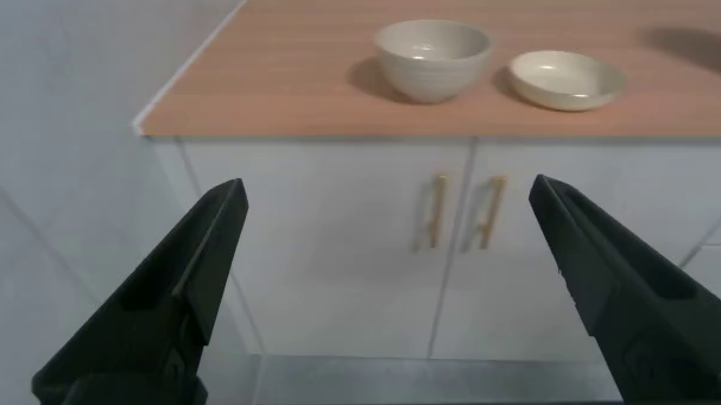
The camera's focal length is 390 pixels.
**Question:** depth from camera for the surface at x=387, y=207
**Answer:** Approximately 0.581 metres.

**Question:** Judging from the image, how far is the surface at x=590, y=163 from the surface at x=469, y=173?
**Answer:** Just about 0.157 metres.

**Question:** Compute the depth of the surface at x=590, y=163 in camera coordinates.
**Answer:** Looks like 0.505 metres.

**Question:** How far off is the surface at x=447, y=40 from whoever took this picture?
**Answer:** It's 0.535 metres away.

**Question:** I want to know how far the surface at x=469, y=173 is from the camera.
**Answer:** Looks like 0.527 metres.

